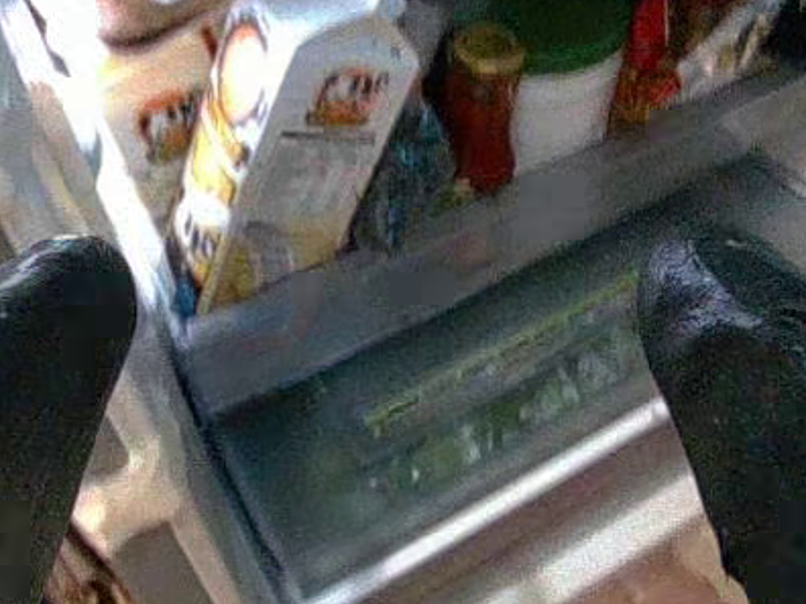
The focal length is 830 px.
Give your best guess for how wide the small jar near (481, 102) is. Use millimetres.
That'd be about 40 millimetres.
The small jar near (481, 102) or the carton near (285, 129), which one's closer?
The carton sits closer.
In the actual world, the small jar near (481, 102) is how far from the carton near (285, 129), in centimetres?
My estimate is 12.3 centimetres.
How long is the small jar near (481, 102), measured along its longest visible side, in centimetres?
Around 9.4 centimetres, longest side.
